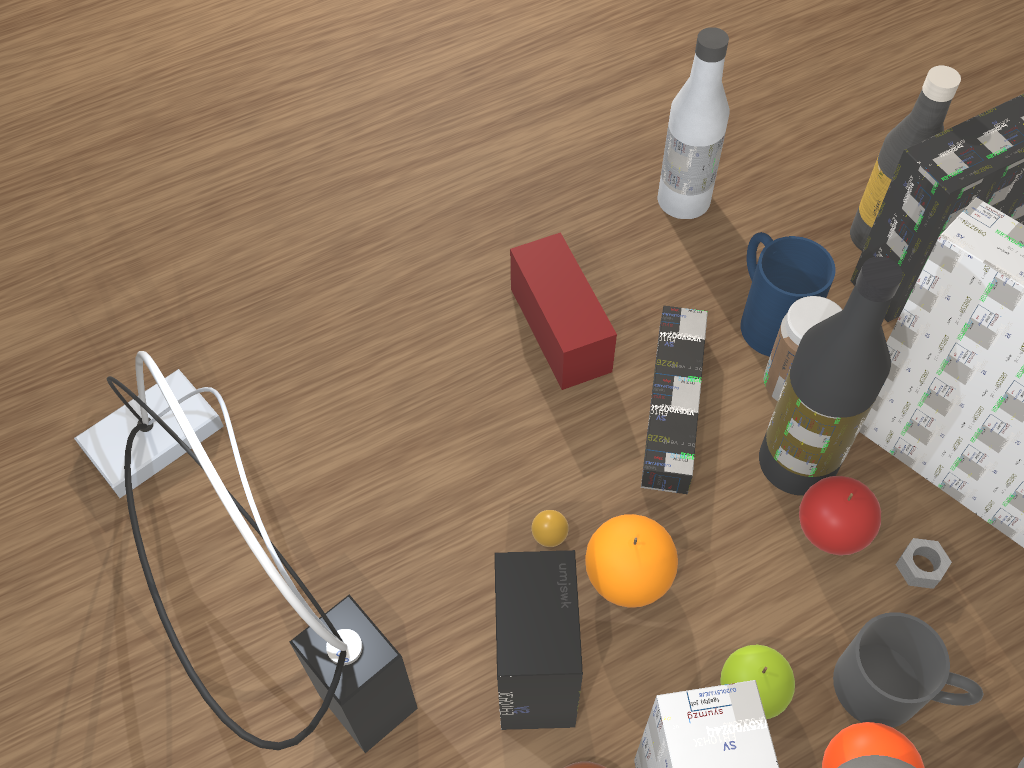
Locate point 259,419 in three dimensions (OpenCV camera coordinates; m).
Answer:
(-0.253, 0.036, 1.113)

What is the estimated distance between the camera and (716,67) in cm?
107.5

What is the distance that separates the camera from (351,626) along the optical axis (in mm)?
846

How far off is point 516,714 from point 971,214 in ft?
1.766

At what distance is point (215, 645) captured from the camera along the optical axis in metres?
0.991

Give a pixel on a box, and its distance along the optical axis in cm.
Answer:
(537, 639), 83.3 cm

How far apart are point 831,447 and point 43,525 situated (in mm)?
736

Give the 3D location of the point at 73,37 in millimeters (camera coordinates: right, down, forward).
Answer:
(-558, -441, 1410)

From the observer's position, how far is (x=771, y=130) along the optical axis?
131.2 cm

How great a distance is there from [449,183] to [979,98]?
648 millimetres

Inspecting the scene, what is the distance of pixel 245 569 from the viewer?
1029mm

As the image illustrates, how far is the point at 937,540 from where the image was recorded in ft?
3.399

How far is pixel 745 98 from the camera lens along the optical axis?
1340 millimetres

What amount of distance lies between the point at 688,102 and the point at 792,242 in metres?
0.175

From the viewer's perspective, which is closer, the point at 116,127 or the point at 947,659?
the point at 947,659

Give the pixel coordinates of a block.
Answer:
(562, 311)

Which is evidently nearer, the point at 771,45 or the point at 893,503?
the point at 893,503

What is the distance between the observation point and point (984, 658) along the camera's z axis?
97.7 centimetres

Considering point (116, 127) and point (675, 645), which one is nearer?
point (675, 645)
